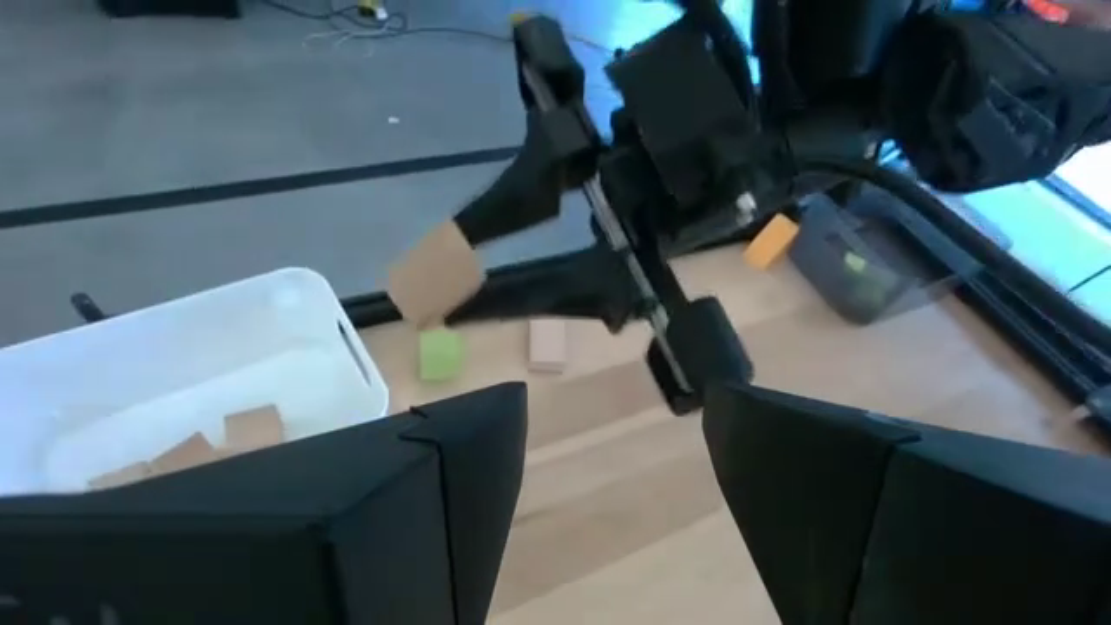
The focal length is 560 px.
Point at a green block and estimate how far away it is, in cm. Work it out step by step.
Location: (441, 355)
Endpoints: (419, 355), (462, 355)
Span in the image = 462 − 419 = 43 px
Real span ≈ 3.3 cm
Distance = focal length × real span ÷ span in the image = 560 × 3.3 ÷ 43 = 43.0 cm
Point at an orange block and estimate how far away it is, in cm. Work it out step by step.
Location: (775, 242)
Endpoints: (750, 264), (794, 220)
Span in the image = √((794 − 750)² + (264 − 220)²) = 62 px
Real span ≈ 6.5 cm
Distance = focal length × real span ÷ span in the image = 560 × 6.5 ÷ 62 = 58.7 cm
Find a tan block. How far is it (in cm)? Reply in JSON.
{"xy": [547, 344], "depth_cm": 47.0}
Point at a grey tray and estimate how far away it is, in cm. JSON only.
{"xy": [861, 269], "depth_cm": 54.7}
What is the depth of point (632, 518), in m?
0.394
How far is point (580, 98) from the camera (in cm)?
24.7
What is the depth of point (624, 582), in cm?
36.4
